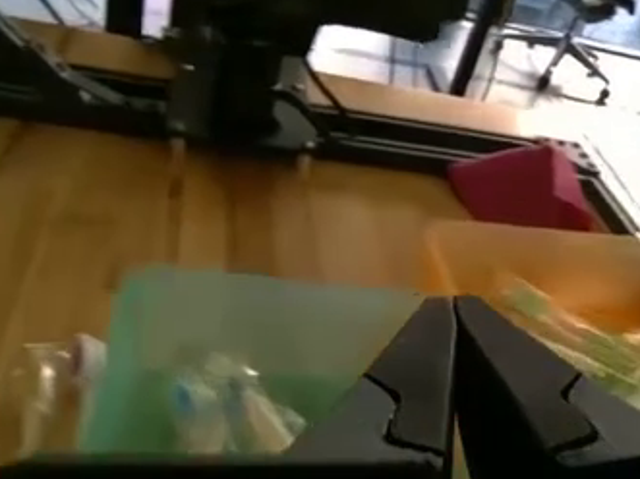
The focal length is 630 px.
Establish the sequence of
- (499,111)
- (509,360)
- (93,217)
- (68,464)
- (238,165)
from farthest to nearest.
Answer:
(499,111) > (238,165) > (93,217) > (509,360) > (68,464)

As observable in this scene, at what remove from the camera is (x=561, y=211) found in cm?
50.5

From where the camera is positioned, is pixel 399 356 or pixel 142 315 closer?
pixel 399 356

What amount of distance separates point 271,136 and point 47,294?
22.6 cm

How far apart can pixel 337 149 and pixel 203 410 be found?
30.7 centimetres

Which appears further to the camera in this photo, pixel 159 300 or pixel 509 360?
pixel 159 300

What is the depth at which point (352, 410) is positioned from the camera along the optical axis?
6.6 cm

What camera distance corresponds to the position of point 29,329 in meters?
0.375

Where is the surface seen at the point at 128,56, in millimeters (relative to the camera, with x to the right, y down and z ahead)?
(-184, -179, 630)

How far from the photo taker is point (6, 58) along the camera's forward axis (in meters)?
0.489

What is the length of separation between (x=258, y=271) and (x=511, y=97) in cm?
274.1

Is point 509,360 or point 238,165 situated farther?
point 238,165

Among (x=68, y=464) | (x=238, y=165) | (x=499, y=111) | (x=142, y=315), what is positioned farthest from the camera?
(x=499, y=111)

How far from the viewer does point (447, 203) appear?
1.867ft

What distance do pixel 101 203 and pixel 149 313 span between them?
0.544 feet

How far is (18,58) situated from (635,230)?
1.788ft

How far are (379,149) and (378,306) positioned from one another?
262 mm

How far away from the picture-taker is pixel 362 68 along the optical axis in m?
2.693

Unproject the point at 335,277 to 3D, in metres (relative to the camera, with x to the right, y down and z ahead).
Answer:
(0.013, 0.027, 0.461)

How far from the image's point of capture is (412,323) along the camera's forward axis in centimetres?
9.2

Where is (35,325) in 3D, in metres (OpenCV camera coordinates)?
(-0.158, 0.048, 0.378)

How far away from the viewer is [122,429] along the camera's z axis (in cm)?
32.8

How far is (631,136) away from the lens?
114.79 inches
